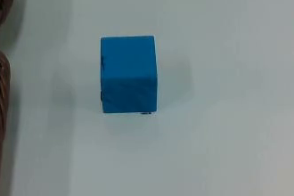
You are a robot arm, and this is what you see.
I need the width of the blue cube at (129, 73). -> It's about 0.048 meters across.
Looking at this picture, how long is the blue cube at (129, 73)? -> Roughly 0.067 meters.
